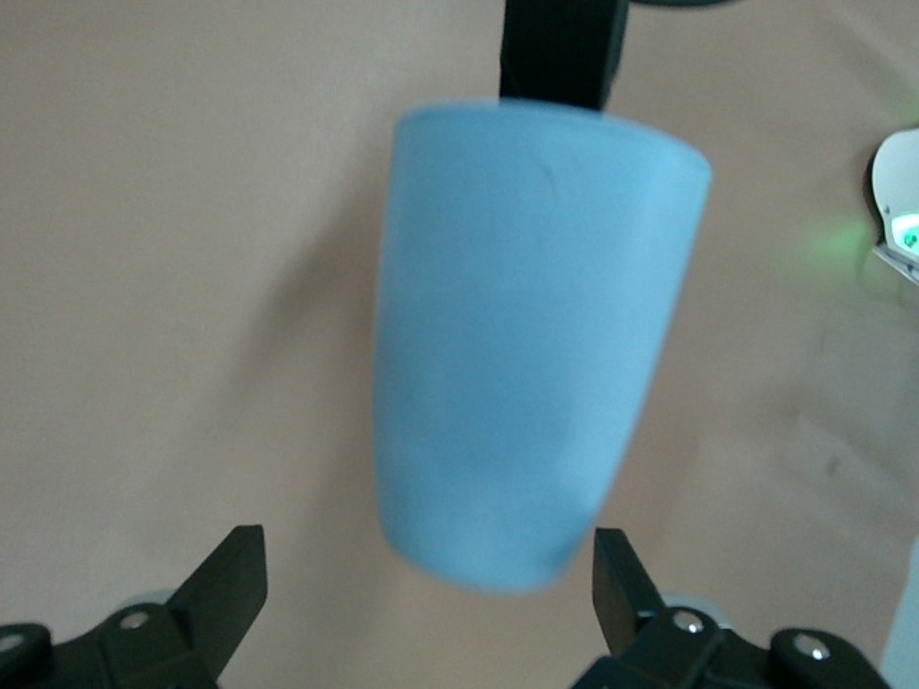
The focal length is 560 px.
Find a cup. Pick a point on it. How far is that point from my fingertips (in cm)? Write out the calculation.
Where the fingertips would meet: at (429, 561), depth ≈ 16.4 cm
Cup: at (523, 330), depth ≈ 19.6 cm
Ahead = object depth - fingertip depth = 19.6 - 16.4 = 3.2 cm
Right of the fingertips ≈ 3.1 cm
Down from the fingertips ≈ -6.9 cm
Straight-line distance = sqrt(ahead^2 + right^2 + down^2) = sqrt(3.2^2 + 3.1^2 + (-6.9)^2) = 8.2 cm
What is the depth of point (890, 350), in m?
0.70
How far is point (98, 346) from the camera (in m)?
0.44
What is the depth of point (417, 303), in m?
0.21
